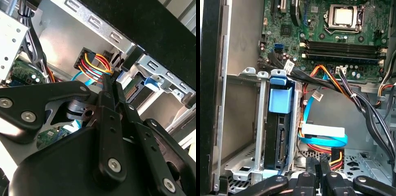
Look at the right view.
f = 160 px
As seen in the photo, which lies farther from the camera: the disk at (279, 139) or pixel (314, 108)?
Looks like pixel (314, 108).

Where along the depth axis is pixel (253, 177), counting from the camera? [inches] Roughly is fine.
7 inches, roughly.

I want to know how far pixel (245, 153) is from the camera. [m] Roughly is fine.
About 0.25 meters from the camera.

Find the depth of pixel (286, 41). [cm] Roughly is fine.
Estimated at 32 centimeters.

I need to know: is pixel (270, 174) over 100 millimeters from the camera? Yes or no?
Yes.

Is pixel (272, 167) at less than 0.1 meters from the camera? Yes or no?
No.

